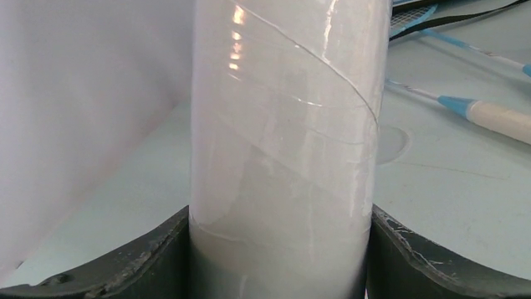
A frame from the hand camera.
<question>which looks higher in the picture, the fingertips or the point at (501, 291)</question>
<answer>The fingertips</answer>
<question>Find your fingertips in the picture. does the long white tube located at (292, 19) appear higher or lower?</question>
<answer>Higher</answer>
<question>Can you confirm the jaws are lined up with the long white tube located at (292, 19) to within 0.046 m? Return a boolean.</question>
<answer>False</answer>
